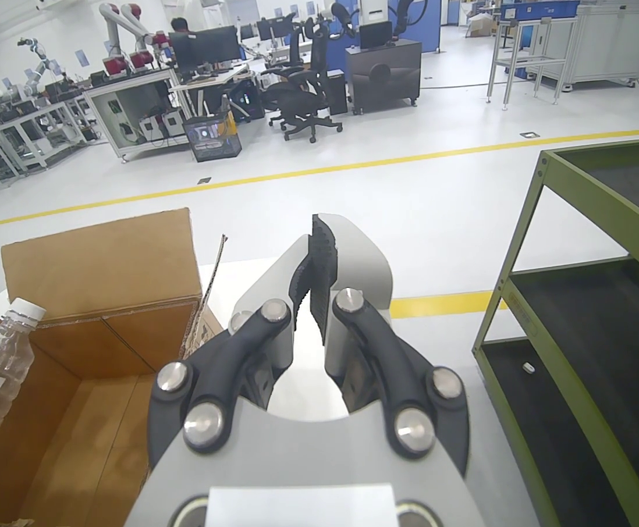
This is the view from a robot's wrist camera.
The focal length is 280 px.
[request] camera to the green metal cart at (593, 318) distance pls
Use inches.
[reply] 23.2
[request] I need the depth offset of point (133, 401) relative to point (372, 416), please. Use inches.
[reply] 14.8
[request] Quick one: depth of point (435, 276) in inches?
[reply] 51.2
